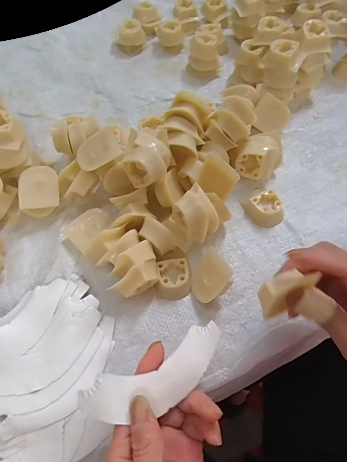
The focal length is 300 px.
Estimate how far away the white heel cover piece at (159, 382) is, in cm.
21.2
